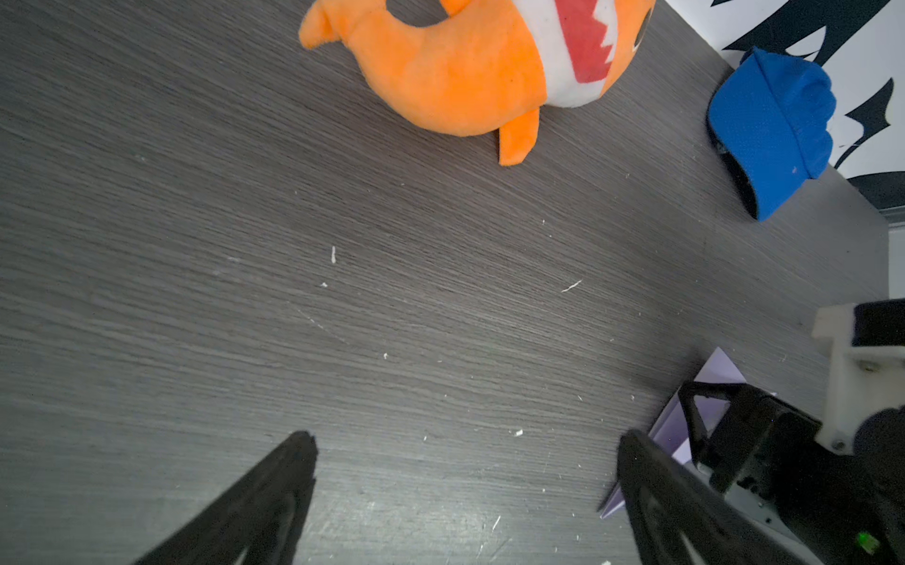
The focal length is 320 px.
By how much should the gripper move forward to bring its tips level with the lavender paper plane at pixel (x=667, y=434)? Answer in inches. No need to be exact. 5 in
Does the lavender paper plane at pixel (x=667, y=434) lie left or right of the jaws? Right
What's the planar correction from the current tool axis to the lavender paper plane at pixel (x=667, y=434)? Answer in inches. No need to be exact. 8 in to the right and 7 in down
